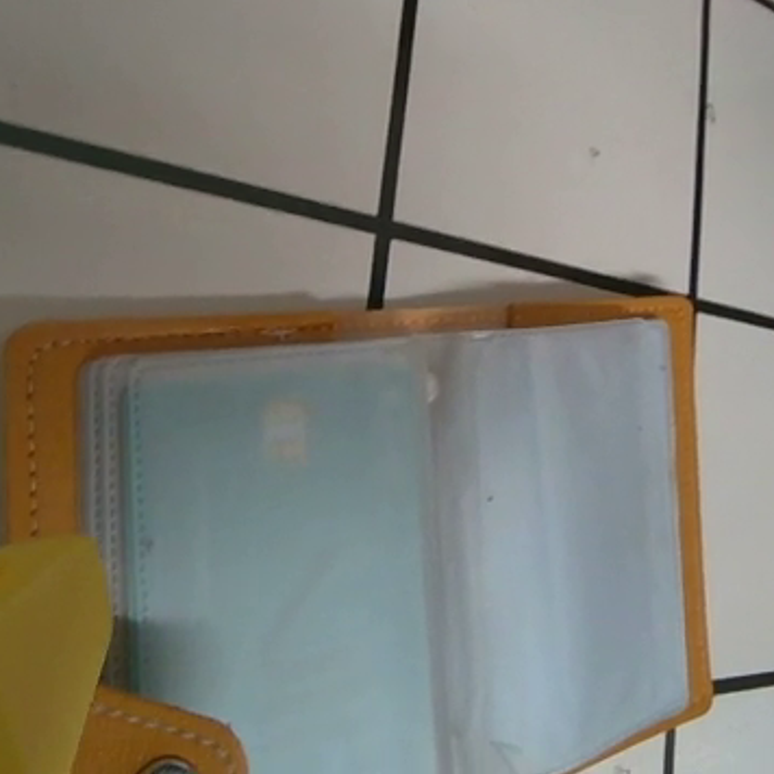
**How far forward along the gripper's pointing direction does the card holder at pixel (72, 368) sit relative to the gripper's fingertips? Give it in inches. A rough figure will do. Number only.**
2

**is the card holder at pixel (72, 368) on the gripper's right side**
Nope.

